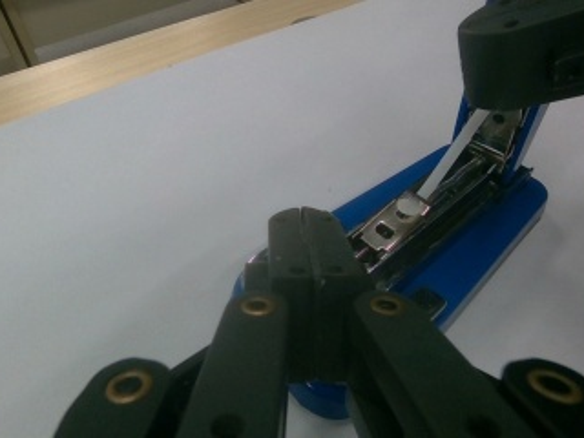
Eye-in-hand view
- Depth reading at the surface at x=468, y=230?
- 14.8 cm from the camera.
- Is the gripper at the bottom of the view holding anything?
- Nothing that can be seen
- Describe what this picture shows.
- Dark gripper fingers are in front of an open blue stapler lying on a white surface with a light wooden edge behind it.
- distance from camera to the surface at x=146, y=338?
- I'd say 12.7 cm.
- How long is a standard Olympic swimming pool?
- 50 metres
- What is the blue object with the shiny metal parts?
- It is a stapler with its top opened up.
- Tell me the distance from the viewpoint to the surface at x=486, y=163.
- Roughly 15.0 cm.
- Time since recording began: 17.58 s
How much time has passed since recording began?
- 17.58 seconds have passed since recording began.
